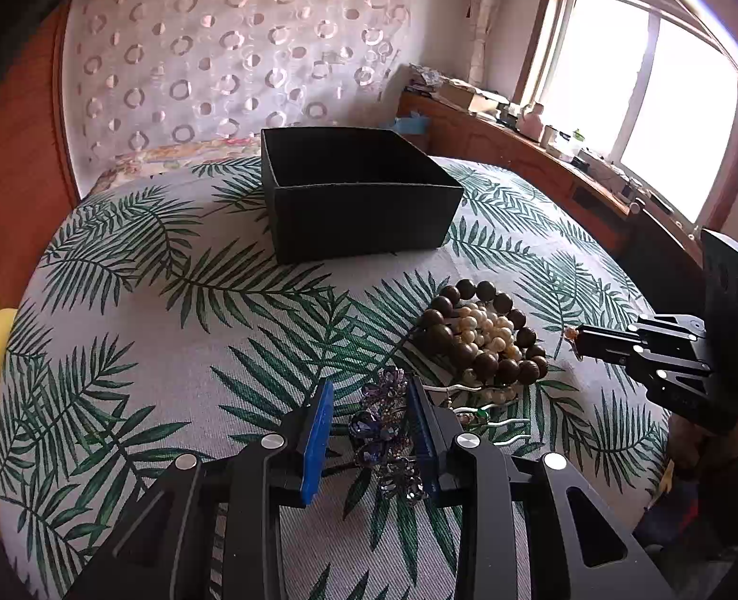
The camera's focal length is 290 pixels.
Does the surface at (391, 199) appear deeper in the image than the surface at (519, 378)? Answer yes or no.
yes
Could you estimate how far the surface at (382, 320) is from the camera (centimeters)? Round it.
17 centimeters
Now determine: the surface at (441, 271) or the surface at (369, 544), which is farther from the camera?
the surface at (441, 271)
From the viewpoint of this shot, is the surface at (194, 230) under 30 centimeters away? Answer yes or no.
yes
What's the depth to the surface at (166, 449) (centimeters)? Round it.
9 centimeters
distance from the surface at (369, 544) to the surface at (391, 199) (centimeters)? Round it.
18 centimeters
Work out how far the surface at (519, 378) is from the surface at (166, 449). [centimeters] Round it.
18 centimeters
